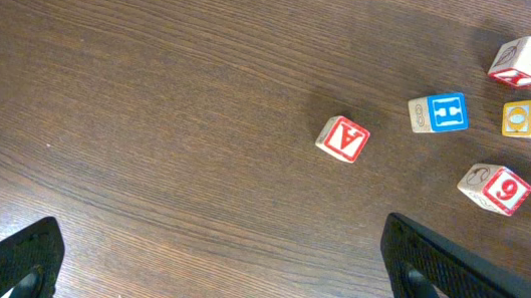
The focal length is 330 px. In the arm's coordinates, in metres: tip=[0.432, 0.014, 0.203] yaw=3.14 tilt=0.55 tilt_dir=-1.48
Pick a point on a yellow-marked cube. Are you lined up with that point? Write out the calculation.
Yellow-marked cube: at (523, 112)
Spot straight below the gripper: (235, 174)
Error right in the picture ≈ 0.243 m
Error up in the picture ≈ 0.056 m
Picture right, in the arm's axes = (cos(yaw), sin(yaw)) = (cos(3.14), sin(3.14)) = (-1.000, 0.002)
Picture up, in the arm's axes = (-sin(yaw), cos(yaw)) = (-0.002, -1.000)
Move = error right * picture right + error up * picture up = 0.243 * (-1.000, 0.002) + 0.056 * (-0.002, -1.000) = (-0.243, -0.056) m
Target = tip + move = (0.432, 0.014) + (-0.243, -0.056) = (0.189, -0.042) m
Distance to move = sqrt((-0.243)^2 + (-0.056)^2) = 0.249 m
Lined up (within 0.02 m)? 0.249 >= 0.02, so no
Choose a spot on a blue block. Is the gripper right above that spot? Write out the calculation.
Blue block: at (448, 107)
Spot straight below the gripper: (235, 174)
Error right in the picture ≈ 0.176 m
Error up in the picture ≈ 0.059 m
Picture right, in the arm's axes = (cos(yaw), sin(yaw)) = (cos(3.14), sin(3.14)) = (-1.000, 0.002)
Picture up, in the arm's axes = (-sin(yaw), cos(yaw)) = (-0.002, -1.000)
Move = error right * picture right + error up * picture up = 0.176 * (-1.000, 0.002) + 0.059 * (-0.002, -1.000) = (-0.176, -0.059) m
Target = tip + move = (0.432, 0.014) + (-0.176, -0.059) = (0.256, -0.045) m
Distance to move = sqrt((-0.176)^2 + (-0.059)^2) = 0.186 m
Lined up (within 0.02 m)? 0.186 >= 0.02, so no
